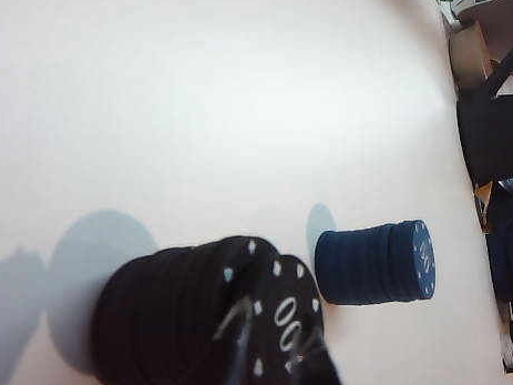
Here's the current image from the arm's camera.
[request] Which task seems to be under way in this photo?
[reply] Handling or stacking poker chips
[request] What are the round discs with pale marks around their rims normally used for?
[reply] They are normally used for placing bets in games such as poker.
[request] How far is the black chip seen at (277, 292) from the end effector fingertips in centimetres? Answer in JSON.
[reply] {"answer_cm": 2.9}
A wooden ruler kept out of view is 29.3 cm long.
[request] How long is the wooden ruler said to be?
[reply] 29.3 cm
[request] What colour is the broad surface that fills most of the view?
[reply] It is white.
